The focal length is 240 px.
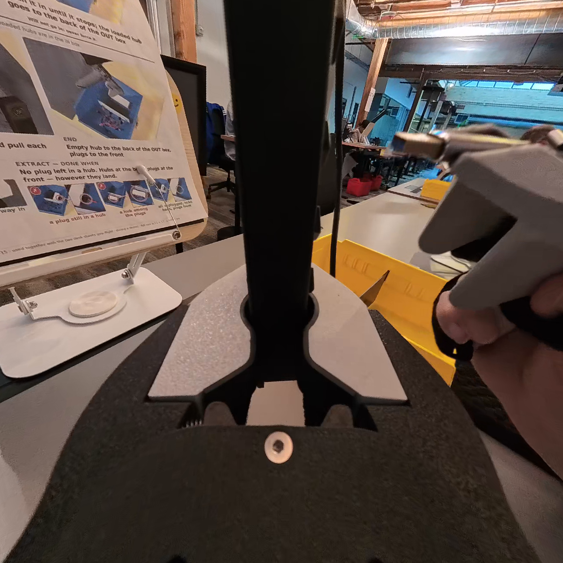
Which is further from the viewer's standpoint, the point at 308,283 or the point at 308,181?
the point at 308,283

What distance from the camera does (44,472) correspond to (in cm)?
21.2

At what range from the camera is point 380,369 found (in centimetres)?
7.1

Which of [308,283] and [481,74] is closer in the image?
[308,283]

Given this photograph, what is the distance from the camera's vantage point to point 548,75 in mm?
4227

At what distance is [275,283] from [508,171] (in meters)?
0.08

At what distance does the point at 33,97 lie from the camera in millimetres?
225

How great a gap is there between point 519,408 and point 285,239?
0.610ft

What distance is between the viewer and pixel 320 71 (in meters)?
0.05

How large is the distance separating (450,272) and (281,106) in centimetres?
88.4

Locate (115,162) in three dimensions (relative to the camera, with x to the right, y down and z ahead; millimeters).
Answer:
(-197, -142, 281)

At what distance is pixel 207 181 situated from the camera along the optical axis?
13.232ft

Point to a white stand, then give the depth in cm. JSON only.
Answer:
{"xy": [91, 320], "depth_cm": 35.1}

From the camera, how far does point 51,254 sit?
24.1 centimetres

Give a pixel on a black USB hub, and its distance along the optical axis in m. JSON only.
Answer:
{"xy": [279, 122], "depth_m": 0.053}

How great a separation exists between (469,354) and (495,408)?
0.25 metres

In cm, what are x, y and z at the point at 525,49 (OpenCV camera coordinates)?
(403.4, -384.5, 391.3)

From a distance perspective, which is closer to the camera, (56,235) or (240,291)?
(240,291)

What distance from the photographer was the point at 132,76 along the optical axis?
0.934ft
